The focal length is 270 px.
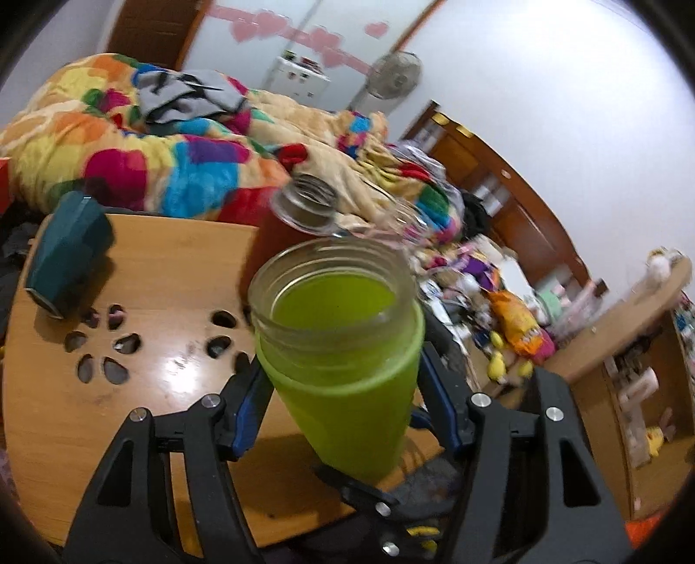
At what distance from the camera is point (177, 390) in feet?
0.532

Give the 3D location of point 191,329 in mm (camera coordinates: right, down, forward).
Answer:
(-137, 43, 202)

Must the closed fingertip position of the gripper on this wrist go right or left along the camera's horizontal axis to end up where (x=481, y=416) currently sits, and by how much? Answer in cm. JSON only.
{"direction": "right", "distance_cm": 4.0}

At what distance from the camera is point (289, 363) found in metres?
0.078

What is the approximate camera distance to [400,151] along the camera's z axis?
0.852m

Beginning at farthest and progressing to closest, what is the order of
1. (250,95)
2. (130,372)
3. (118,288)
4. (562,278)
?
(562,278), (250,95), (118,288), (130,372)

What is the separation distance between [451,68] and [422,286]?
1.607 meters

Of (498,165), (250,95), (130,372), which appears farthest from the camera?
(498,165)

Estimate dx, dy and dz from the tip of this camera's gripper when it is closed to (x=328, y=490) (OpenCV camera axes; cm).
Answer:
(-1.6, 14.0, 4.0)

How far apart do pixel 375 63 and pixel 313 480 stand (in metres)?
1.920

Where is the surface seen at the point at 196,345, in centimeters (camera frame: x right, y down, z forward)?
(-12.8, 5.5, 19.6)

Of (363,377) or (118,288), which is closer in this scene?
(363,377)

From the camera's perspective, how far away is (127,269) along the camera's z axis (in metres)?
0.192

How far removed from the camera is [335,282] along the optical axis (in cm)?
9.8

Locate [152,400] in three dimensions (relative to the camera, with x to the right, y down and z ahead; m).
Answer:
(-0.147, 0.090, 0.145)

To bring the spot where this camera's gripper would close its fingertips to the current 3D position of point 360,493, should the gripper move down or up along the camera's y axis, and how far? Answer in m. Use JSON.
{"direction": "down", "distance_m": 0.094}

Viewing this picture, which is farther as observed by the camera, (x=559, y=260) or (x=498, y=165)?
(x=498, y=165)

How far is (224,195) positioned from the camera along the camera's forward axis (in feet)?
1.428

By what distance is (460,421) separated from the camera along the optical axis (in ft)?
0.222

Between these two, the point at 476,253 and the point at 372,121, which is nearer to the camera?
the point at 372,121

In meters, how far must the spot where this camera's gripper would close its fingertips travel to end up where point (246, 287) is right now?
0.151

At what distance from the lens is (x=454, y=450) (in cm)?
6.1

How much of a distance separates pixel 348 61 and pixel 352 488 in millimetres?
2413

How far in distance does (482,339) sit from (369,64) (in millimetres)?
2206

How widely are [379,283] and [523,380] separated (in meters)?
0.945

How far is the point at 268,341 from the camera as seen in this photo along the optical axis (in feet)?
0.264

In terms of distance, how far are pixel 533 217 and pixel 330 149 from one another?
977 millimetres
